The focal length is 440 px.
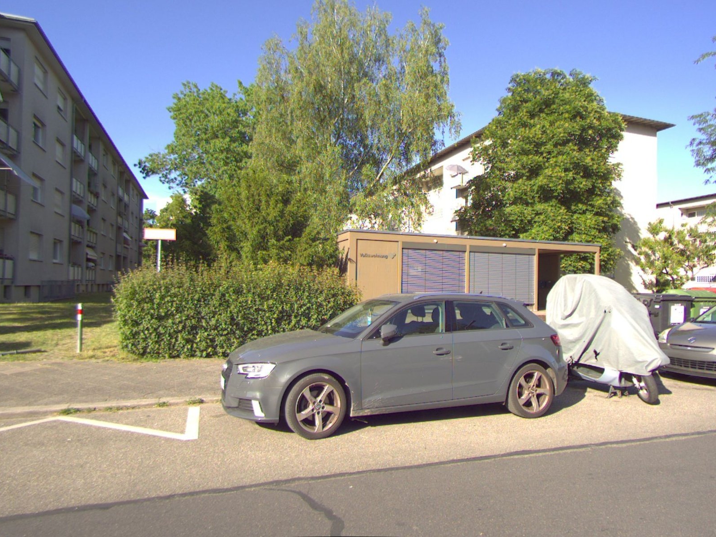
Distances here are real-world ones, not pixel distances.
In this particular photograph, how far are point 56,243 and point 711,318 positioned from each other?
29086mm

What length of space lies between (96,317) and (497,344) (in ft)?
39.6

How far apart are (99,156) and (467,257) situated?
3106 centimetres

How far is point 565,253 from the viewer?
926 inches

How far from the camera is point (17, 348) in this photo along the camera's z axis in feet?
26.3

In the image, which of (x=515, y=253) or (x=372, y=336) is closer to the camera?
(x=372, y=336)

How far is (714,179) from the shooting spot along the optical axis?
82.2ft

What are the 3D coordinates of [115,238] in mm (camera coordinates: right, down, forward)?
(-24150, -2846, 43341)

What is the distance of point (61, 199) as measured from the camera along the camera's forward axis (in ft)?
82.1

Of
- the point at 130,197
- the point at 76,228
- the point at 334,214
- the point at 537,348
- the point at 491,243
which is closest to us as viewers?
the point at 537,348

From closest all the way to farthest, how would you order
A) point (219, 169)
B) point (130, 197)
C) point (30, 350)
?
point (30, 350), point (219, 169), point (130, 197)

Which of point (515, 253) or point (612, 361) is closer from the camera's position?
point (612, 361)

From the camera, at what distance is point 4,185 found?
1874 cm

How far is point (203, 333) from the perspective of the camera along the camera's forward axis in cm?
838

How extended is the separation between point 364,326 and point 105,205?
3891 centimetres

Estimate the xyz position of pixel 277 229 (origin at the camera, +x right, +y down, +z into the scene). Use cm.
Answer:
(-267, -123, 1456)

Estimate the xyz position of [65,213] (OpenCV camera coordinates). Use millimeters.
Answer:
(-17340, -3106, 25731)

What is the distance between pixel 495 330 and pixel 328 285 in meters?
4.84

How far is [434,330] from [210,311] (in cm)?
509

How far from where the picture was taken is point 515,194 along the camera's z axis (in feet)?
93.6

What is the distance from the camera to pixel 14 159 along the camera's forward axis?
18.9 metres

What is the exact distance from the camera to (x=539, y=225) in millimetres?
23722

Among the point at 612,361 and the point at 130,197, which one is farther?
the point at 130,197
